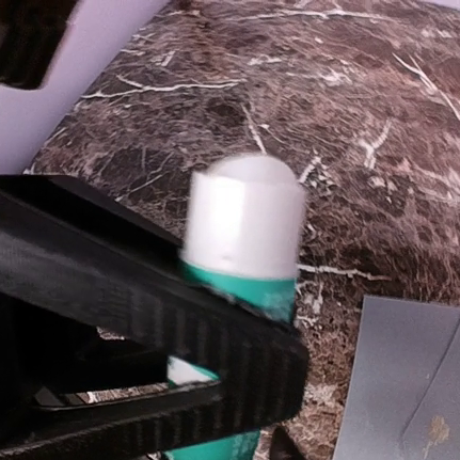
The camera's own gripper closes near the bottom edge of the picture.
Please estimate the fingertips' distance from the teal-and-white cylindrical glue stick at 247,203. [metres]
Approx. 0.069 m.
